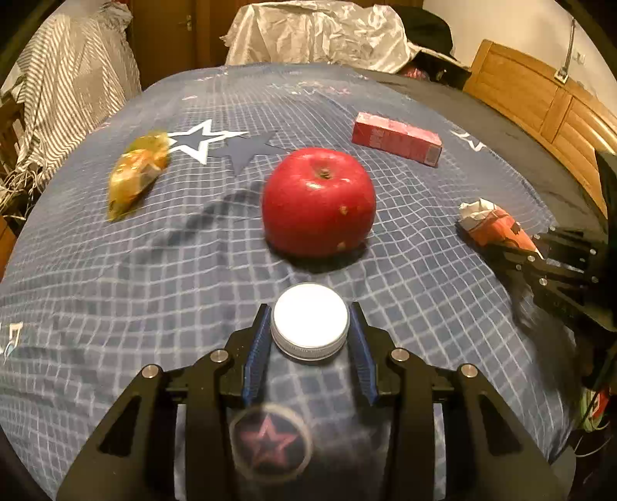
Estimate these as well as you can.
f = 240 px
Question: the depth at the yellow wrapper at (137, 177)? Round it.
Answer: Roughly 16 cm from the viewpoint.

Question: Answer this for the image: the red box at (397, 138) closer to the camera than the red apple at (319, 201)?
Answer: No.

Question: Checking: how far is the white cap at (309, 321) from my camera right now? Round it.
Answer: That's 11 cm.

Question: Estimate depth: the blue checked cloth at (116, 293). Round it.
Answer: 12 cm.

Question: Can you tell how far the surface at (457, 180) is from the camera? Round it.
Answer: I'd estimate 26 cm.

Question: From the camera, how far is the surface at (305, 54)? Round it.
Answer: Roughly 97 cm from the viewpoint.

